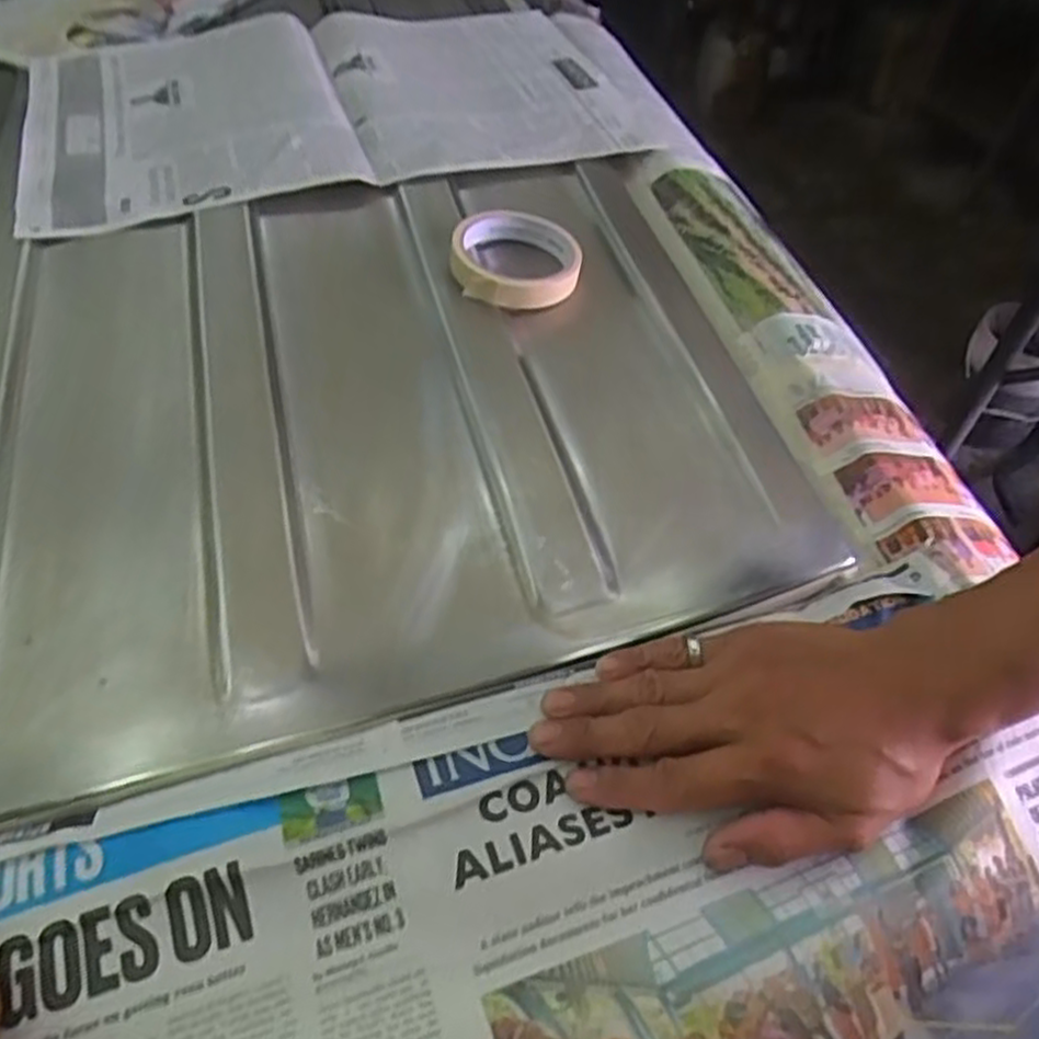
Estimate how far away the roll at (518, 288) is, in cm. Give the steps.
Endpoints: (449, 260), (582, 260)
Real size ≈ 9.4 cm
Size in pixels = 582 - 449 = 133 px
Focal length ≈ 820 px
Distance from the camera = focal length · real size / size in pixels = 820 · 9.4 / 133 = 58.0 cm
